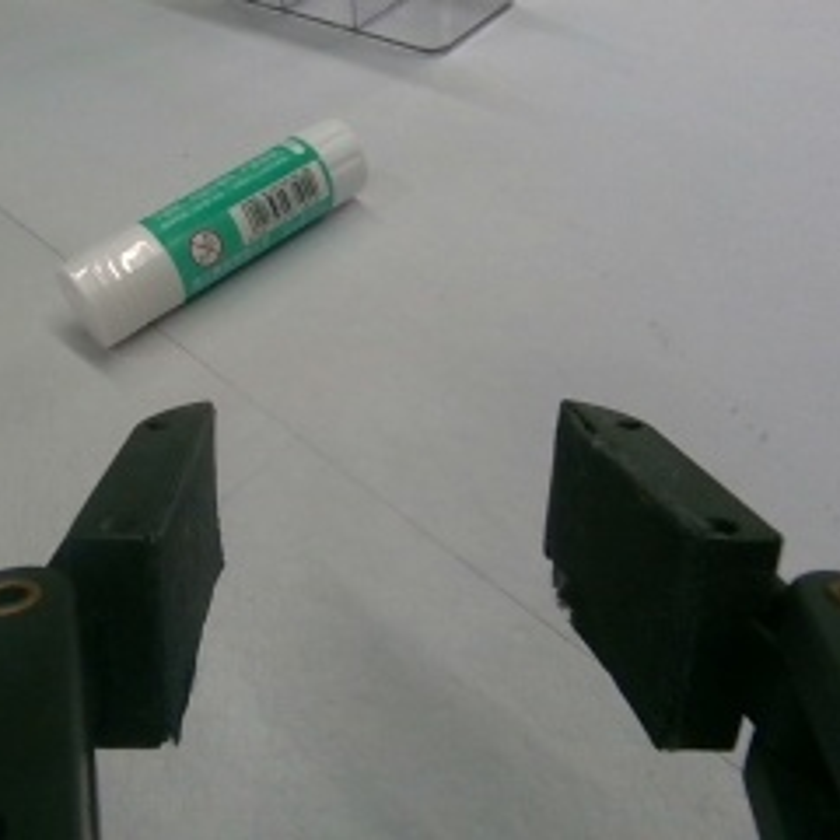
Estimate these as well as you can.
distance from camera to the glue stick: 20.2 centimetres
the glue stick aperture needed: 2.4 centimetres
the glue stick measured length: 9.6 centimetres
